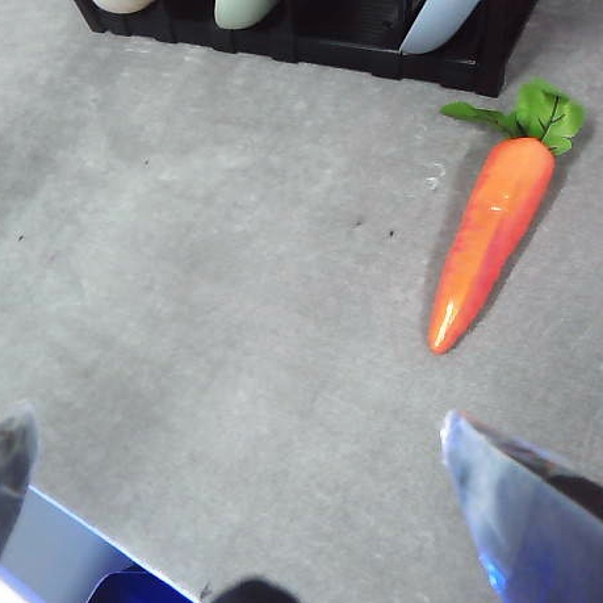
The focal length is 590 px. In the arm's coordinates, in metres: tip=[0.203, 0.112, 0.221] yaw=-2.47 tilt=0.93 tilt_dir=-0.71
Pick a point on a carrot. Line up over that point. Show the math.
Carrot: at (516, 174)
Spot straight below the gripper: (341, 567)
Gap right in the image ≈ 0.123 m
Gap up in the image ≈ 0.203 m
Image right, in the arm's axes = (cos(yaw), sin(yaw)) = (cos(-2.47), sin(-2.47)) = (-0.783, -0.622)
Image up, in the arm's axes = (-sin(yaw), cos(yaw)) = (0.622, -0.783)
Move = gap right × image right + gap up × image up = 0.123 × (-0.783, -0.622) + 0.203 × (0.622, -0.783) = (0.030, -0.235) m
Goal = tip + move = (0.203, 0.112) + (0.030, -0.235) = (0.233, -0.123) m
Distance to move = √(0.030² + (-0.235)²) = 0.237 m
Lined up already (within 0.02 m)? 0.237 ≥ 0.02, so no
